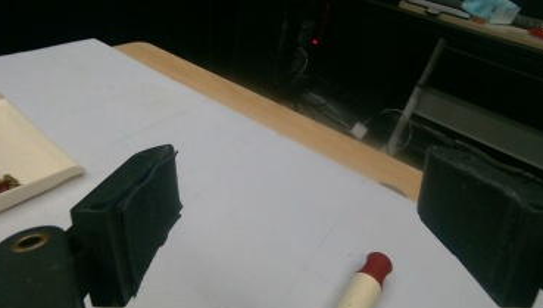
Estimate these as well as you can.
Which is the more faraway one, the point at (71, 100) or the point at (290, 292)?
The point at (71, 100).
Which has more distance from the camera: the point at (524, 207) or the point at (355, 5)?
The point at (355, 5).
does the point at (180, 2) exceed 1.1 metres in distance from the camera
True or false?
True.
Tell me the distance between the point at (524, 207) and the point at (71, 100).
About 0.454 metres.
What distance separates the point at (65, 254) from the camera?
About 0.058 metres.
How far from the camera would you say the point at (509, 190) is?
About 0.069 metres.
